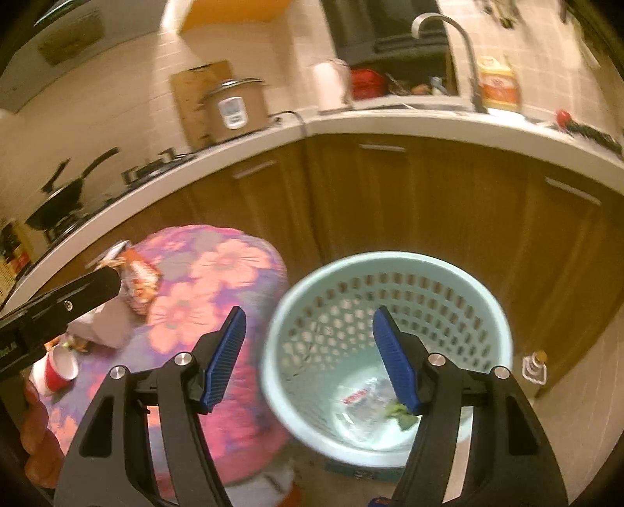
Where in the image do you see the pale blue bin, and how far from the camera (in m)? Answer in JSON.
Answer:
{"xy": [487, 312], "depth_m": 0.212}

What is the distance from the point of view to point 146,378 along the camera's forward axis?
0.211 feet

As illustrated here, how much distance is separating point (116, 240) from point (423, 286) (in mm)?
688

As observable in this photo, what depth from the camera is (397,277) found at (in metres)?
0.329

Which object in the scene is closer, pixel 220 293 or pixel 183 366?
pixel 183 366

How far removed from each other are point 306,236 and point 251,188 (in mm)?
285

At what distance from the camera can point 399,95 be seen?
3.126ft

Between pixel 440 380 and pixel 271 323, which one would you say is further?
pixel 271 323

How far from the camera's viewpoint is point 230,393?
6.16 inches

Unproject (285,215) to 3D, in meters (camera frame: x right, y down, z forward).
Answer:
(-0.088, -0.129, 0.790)

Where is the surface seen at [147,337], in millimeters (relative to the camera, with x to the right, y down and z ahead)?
(-185, 94, 212)

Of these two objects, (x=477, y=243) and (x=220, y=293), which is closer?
(x=220, y=293)

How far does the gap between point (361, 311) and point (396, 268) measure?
0.301 feet

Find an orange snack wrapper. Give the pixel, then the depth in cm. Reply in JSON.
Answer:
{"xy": [138, 283], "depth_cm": 25.7}

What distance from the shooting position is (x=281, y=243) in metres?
0.823

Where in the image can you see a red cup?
(56, 374)

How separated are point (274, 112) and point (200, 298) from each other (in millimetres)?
1259

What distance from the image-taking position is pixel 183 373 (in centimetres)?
6.6

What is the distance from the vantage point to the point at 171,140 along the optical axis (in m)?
0.912

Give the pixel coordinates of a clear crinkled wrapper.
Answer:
(360, 402)

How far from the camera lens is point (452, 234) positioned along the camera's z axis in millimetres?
544
